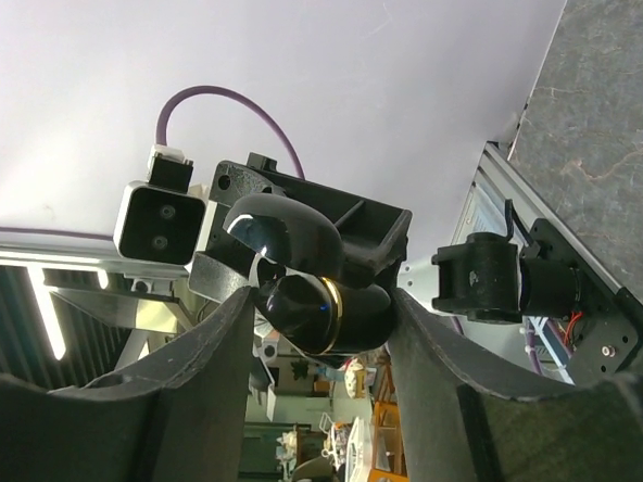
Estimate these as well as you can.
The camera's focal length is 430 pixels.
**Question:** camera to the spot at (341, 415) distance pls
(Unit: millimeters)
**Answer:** 4424mm.

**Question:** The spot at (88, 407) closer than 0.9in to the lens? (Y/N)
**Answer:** N.

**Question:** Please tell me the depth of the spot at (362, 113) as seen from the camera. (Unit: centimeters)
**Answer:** 65.9cm.

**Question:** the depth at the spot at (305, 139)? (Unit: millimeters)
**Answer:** 682mm.

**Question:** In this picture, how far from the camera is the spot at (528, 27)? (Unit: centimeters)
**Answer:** 59.0cm.

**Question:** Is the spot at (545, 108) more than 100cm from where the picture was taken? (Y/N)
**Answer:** N.

